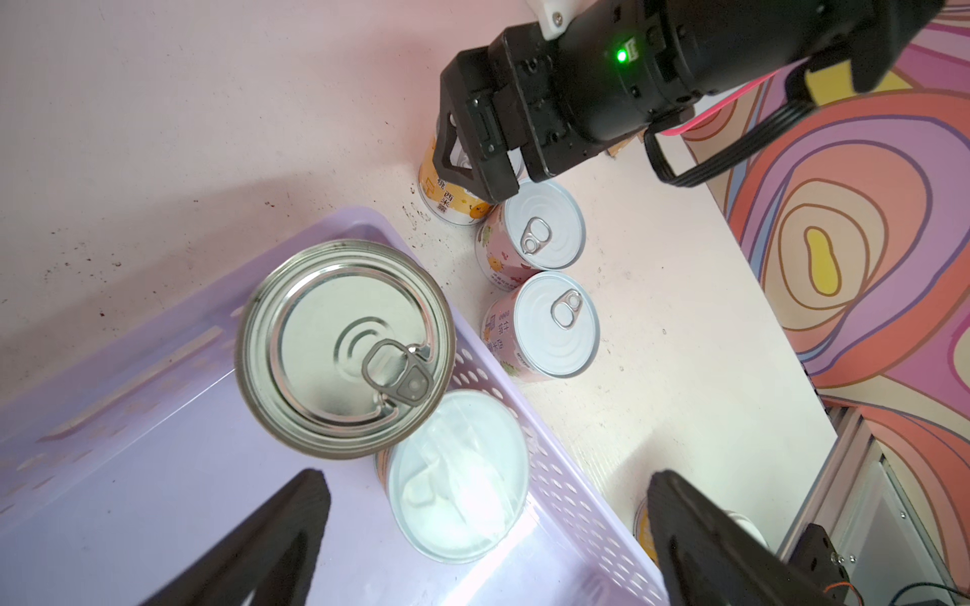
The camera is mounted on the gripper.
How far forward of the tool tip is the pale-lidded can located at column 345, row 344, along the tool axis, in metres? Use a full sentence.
For the fingertips to be even with the pale-lidded can located at column 345, row 344, the arm must advance 0.057 metres.
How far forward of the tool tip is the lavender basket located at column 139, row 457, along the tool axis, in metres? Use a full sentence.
For the fingertips to be even with the lavender basket located at column 139, row 457, the arm must advance 0.067 metres.
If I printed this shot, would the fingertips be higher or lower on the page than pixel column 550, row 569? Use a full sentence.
In the shot, the fingertips appear higher than pixel column 550, row 569.
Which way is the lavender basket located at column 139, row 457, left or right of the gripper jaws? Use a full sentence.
In the photo, the lavender basket located at column 139, row 457 is found to the left of the gripper.
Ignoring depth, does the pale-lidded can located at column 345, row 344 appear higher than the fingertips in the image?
Yep.
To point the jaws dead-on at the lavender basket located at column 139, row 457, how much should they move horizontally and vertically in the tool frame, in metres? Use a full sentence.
The sideways and vertical offset from the gripper's axis to the lavender basket located at column 139, row 457 is 0.191 metres to the left and 0.070 metres down.
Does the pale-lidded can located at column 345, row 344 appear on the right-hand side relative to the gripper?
nope
